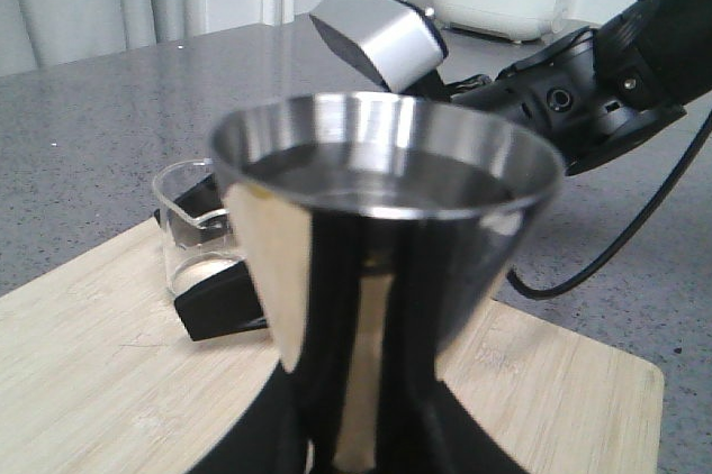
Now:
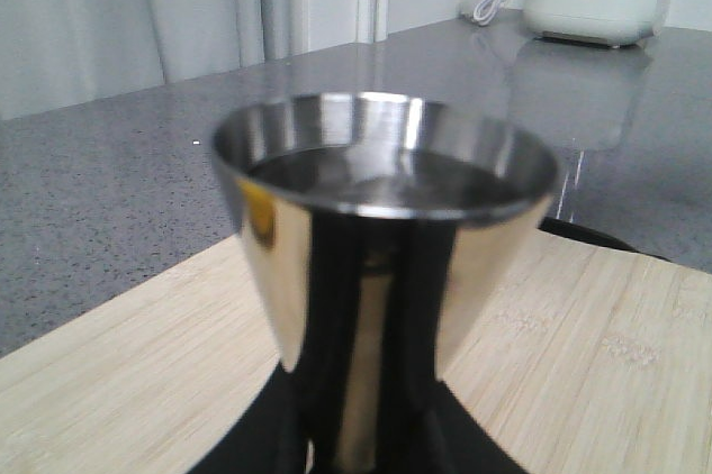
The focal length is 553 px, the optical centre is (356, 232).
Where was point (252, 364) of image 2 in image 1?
[41, 427]
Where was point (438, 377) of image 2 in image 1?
on the gripper
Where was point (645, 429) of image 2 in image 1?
out of view
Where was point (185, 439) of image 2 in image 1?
out of view
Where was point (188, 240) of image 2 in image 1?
[19, 266]
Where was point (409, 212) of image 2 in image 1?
moved
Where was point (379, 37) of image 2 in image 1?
[286, 19]
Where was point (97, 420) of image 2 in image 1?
out of view
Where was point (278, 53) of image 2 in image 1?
[171, 34]
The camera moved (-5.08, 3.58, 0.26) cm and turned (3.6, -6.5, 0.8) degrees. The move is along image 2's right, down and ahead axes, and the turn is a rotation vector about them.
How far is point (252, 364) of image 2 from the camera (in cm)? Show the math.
Match in image 1: (41, 427)
Lens distortion: small
Without the rotation = (41, 427) rotated by (-3.6, 6.5, -0.8) degrees = (116, 459)
Shift in x = 116 - 252 = -136 px
Pixels from centre = 116 - 356 = -240 px
Depth = (focal length * move right - pixels from centre * move ahead) / shift = (553 * (-5.08) - (-240) * 0.26) / (-136) = (-2809.24 - (-62.4)) / (-136) = -2746.84 / (-136) = 20.2 cm
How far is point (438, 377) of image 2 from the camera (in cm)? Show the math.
Match in image 1: it moves with the camera, so can't triangulate
Depth ≈ 8.1 cm
